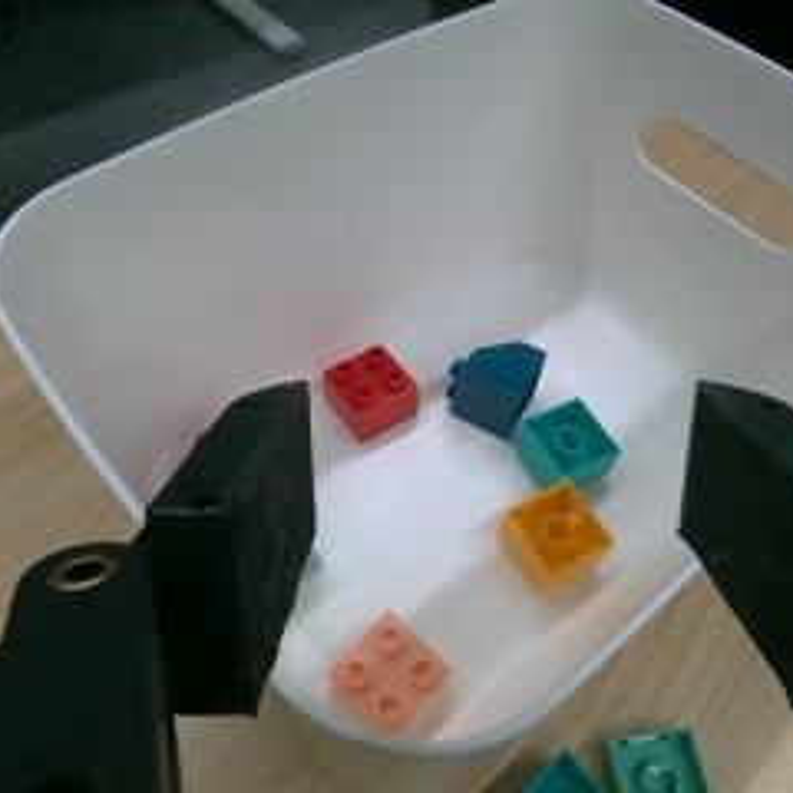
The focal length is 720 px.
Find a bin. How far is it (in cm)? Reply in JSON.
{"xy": [391, 199], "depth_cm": 29.4}
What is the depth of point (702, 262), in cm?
31.7
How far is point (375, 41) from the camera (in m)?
1.675
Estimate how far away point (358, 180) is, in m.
0.274
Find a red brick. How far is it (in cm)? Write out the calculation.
Location: (371, 391)
Edges: (334, 412), (407, 375)
Size in pixels = √((407 - 334)² + (412 - 375)²) = 82 px
Real size ≈ 3.6 cm
Distance = focal length · real size / size in pixels = 720 · 3.6 / 82 = 31.6 cm
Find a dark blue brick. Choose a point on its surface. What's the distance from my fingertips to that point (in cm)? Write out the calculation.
Where the fingertips would meet: pixel (491, 445), depth ≈ 11.4 cm
Dark blue brick: pixel (497, 384), depth ≈ 30.4 cm
Ahead = object depth - fingertip depth = 30.4 - 11.4 = 19.0 cm
Right of the fingertips ≈ 1.9 cm
Down from the fingertips ≈ -1.3 cm
Straight-line distance = √(ahead² + right² + down²) = √(19.0² + 1.9² + (-1.3)²) = 19.1 cm
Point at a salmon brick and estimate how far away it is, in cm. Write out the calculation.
Location: (391, 672)
Edges: (354, 648), (421, 716)
Size in pixels = √((421 - 354)² + (716 - 648)²) = 95 px
Real size ≈ 3.3 cm
Distance = focal length · real size / size in pixels = 720 · 3.3 / 95 = 25.0 cm
